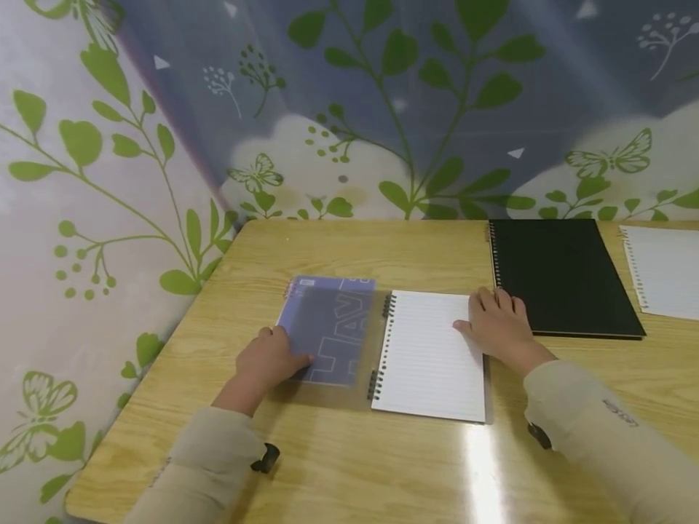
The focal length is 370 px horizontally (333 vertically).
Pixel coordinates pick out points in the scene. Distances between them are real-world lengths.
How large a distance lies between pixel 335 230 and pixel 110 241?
38.5 centimetres

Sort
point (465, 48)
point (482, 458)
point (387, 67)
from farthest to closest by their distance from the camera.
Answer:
point (387, 67) → point (465, 48) → point (482, 458)

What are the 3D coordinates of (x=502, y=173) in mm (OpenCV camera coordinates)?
(254, -164, 595)

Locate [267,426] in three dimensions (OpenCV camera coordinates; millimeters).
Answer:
(-107, 240, 488)

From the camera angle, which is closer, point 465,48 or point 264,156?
point 465,48

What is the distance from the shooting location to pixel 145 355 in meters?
0.594

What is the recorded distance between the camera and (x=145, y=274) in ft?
1.925

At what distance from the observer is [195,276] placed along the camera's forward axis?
0.677 m

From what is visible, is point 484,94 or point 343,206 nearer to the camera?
point 484,94

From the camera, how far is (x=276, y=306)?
625mm

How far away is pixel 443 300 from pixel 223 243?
46.6cm

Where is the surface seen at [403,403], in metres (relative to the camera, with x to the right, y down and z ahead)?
(0.068, 0.199, 0.459)

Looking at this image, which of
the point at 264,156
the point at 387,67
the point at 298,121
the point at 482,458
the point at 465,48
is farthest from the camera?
the point at 264,156

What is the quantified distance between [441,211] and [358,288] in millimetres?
243

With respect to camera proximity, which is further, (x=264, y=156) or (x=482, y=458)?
(x=264, y=156)

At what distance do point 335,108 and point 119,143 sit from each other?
1.024ft

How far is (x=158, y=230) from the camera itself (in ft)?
1.965

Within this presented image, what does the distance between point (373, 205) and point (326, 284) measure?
0.212 m

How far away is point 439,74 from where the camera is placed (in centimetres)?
49.0

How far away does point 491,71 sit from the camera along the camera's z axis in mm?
467

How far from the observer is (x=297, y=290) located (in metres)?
0.640

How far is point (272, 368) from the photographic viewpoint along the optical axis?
43.5 centimetres

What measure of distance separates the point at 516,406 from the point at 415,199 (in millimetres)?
425
